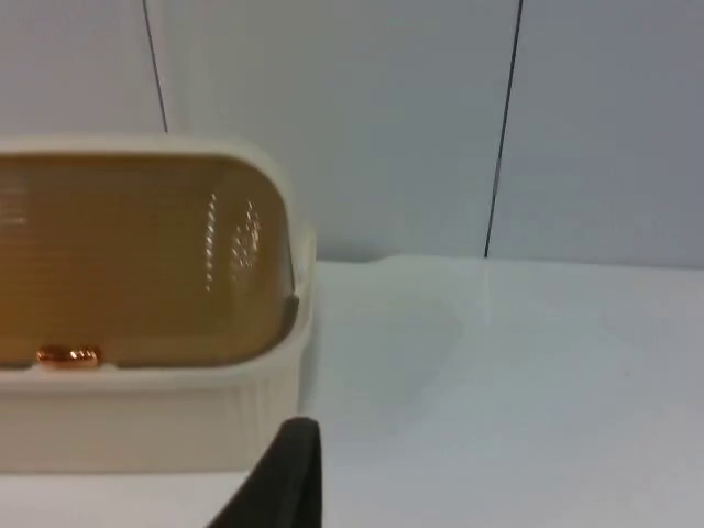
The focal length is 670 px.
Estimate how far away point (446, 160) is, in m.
0.785
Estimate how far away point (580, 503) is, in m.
0.552
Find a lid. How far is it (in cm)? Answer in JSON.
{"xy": [145, 248], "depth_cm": 50.4}
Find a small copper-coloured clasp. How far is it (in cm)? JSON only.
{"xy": [57, 356], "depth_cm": 49.1}
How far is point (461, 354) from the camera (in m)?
0.703
